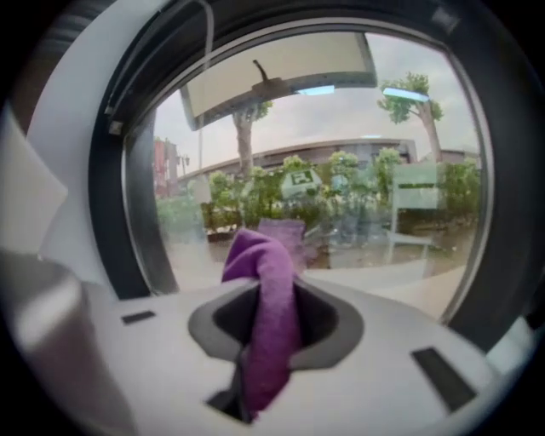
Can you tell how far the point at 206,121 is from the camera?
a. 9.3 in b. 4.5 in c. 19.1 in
c
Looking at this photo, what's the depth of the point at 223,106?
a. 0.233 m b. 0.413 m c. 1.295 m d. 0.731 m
b
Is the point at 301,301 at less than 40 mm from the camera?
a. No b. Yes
a
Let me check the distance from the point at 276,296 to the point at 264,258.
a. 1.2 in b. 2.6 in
a
